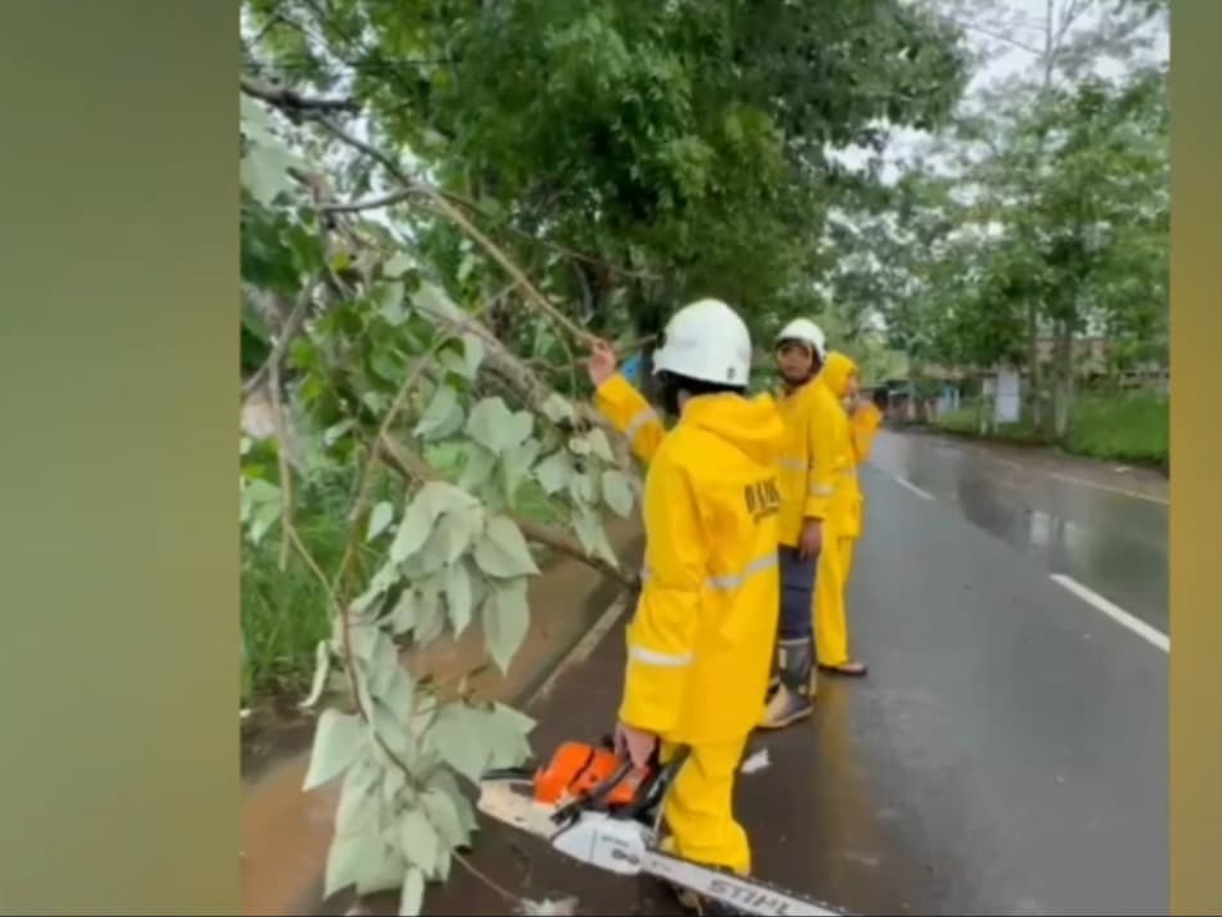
[request] Am I right that the white helmet at (707, 344) is wider than 0.13 m?
[reply] yes
[request] what depth is the white helmet at (707, 344) at
Use m. Reply in plain English.
[reply] Close to 3.51 m.
